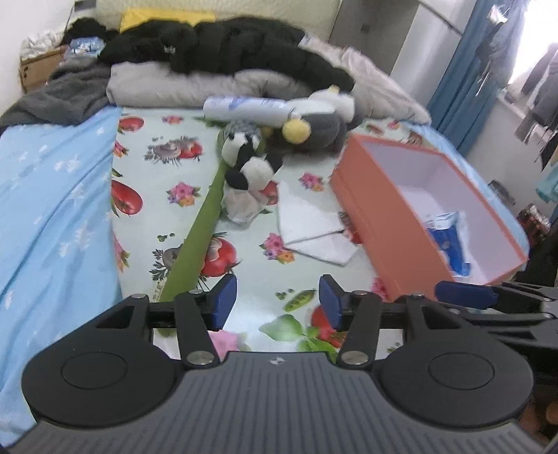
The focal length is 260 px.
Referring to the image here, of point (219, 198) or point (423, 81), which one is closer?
point (219, 198)

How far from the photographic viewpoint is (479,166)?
6.479 ft

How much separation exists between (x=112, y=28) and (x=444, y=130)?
9.632 ft

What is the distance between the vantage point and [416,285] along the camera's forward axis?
31.0 centimetres

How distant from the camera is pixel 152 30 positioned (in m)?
0.66

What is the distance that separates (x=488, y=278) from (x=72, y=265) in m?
0.76

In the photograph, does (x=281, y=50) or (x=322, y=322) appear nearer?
(x=322, y=322)

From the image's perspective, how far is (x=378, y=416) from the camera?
39 mm

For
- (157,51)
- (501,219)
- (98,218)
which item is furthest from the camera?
(157,51)

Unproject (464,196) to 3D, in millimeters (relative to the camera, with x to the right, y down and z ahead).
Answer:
(437, -54, 500)

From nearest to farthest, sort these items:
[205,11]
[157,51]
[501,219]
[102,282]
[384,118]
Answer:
[102,282] → [501,219] → [157,51] → [384,118] → [205,11]

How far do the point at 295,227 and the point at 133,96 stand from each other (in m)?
0.54

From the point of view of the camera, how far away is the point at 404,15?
1.43 meters

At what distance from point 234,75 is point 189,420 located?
0.78 m

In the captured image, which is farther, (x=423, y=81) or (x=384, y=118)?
(x=423, y=81)

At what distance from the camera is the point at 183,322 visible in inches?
3.02

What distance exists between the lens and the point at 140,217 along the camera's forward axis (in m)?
0.35

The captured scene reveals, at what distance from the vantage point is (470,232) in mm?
486

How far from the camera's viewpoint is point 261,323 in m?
0.30

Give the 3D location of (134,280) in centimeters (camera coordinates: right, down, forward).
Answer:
(-17.0, 7.3, 26.9)

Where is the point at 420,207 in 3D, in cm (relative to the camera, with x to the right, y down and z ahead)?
(33.6, -2.7, 55.4)

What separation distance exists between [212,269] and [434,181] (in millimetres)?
576

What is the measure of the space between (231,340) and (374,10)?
257.0 cm
